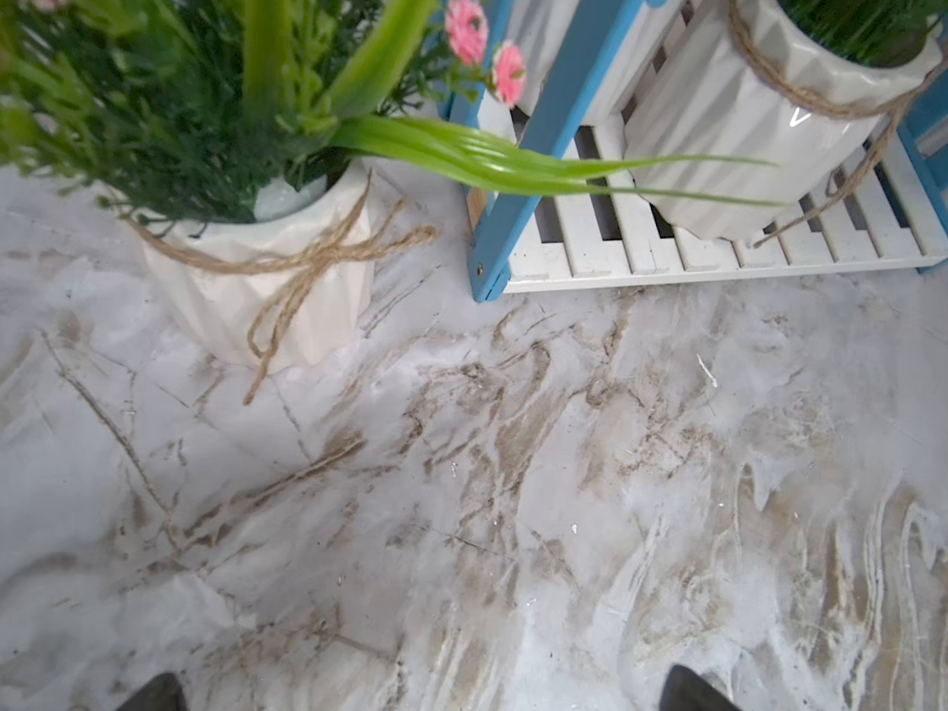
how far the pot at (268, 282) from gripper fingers 4.6 in
